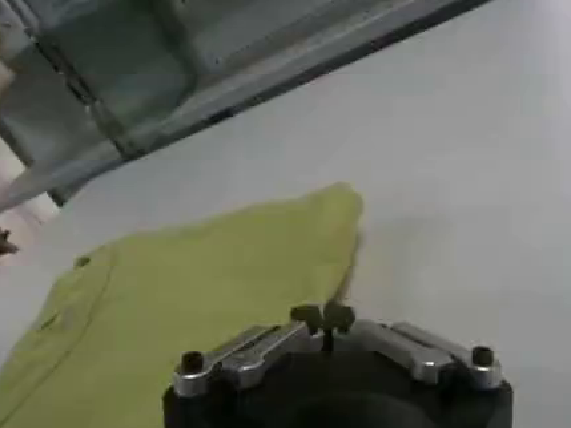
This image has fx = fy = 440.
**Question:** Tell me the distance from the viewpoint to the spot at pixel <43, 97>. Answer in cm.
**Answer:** 169.9 centimeters

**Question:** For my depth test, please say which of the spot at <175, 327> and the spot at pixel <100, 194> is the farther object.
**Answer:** the spot at pixel <100, 194>

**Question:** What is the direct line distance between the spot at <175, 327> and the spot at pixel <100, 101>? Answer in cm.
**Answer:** 94.9 centimeters

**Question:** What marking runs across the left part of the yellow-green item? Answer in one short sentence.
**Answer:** A thin curved line like a seam runs across it.

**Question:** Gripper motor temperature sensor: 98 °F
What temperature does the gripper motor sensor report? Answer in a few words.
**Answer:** 98 °F

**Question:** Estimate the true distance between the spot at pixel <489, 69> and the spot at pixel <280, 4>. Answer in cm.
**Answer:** 107.6 centimeters

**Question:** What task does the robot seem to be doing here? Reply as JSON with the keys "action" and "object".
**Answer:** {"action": "grasping or manipulating", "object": "yellow-green cloth"}

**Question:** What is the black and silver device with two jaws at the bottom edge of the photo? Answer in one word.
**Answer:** Gripper

